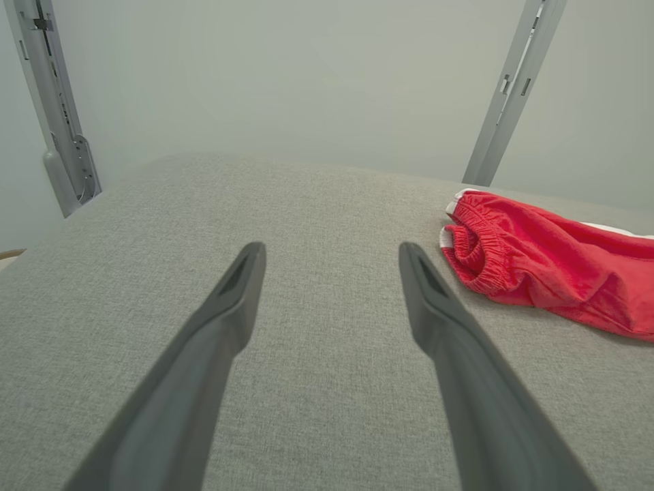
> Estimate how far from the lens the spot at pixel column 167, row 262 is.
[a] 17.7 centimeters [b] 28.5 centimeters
[b]
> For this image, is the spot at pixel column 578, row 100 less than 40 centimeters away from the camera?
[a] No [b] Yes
[a]
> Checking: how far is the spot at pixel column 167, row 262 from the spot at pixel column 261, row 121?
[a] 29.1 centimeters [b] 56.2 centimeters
[b]
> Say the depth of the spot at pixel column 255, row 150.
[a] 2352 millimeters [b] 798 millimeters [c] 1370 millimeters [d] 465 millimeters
[b]
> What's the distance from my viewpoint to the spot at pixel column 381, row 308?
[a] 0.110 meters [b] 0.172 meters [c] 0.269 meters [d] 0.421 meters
[c]
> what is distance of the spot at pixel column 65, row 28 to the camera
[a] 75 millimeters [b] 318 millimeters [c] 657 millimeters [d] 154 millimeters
[c]
